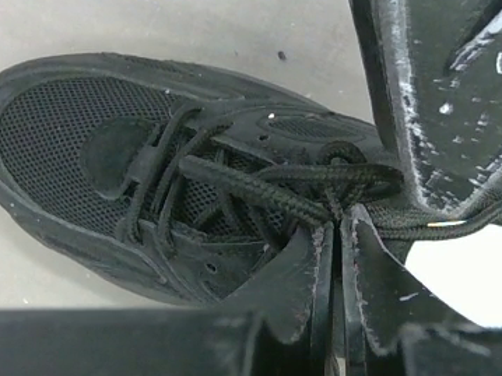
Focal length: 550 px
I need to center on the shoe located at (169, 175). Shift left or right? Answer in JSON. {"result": "left"}
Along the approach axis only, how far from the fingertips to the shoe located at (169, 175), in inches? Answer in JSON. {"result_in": 1}
